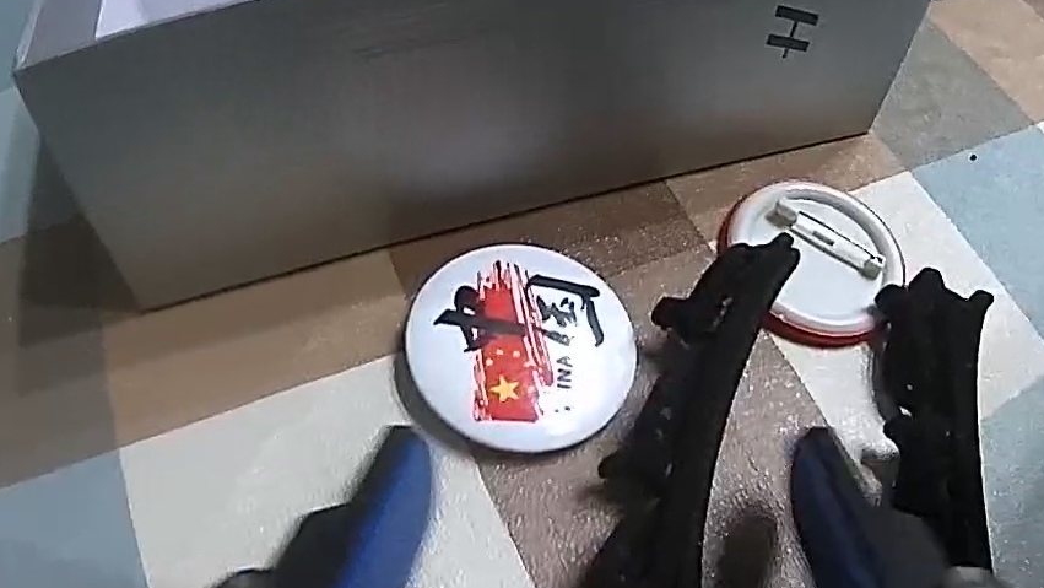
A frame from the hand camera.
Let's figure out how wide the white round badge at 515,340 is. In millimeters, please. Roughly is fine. Something like 42mm.
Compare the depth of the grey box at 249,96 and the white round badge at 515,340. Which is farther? The farther one is the white round badge.
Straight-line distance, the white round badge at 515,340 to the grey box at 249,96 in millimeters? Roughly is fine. Approximately 62mm.
